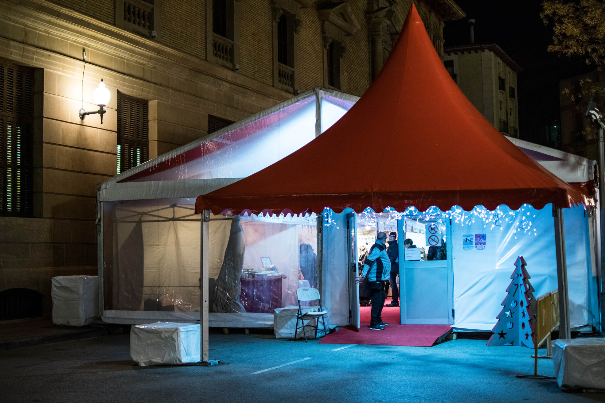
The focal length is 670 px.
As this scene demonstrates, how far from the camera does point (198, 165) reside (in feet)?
40.0

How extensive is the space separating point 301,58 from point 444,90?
1510cm

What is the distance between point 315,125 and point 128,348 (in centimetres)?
511

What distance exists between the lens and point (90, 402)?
21.9 ft

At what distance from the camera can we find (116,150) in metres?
16.3

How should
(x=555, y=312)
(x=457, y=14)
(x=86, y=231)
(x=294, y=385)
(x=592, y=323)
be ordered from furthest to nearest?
(x=457, y=14), (x=86, y=231), (x=592, y=323), (x=555, y=312), (x=294, y=385)

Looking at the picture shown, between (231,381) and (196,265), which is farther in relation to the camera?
(196,265)

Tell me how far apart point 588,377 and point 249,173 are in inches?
279

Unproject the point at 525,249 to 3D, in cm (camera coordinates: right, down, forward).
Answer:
(379, 81, 1135)

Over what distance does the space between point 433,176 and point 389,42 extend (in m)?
24.1

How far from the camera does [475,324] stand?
37.5 ft

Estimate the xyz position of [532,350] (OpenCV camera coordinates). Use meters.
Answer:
(3.40, 2.21, 9.88)

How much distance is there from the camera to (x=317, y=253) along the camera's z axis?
12323 mm

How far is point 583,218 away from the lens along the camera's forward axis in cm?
1108

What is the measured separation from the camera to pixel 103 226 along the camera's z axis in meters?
12.8

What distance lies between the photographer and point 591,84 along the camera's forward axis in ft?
75.5

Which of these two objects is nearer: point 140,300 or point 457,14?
point 140,300

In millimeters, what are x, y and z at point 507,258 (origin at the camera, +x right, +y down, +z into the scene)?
(3510, 985, 11440)

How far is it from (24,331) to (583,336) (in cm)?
972

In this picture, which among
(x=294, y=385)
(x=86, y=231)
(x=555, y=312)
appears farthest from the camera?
(x=86, y=231)

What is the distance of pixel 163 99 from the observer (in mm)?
17565

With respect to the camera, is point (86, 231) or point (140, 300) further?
point (86, 231)

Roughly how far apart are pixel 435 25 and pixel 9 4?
27262mm
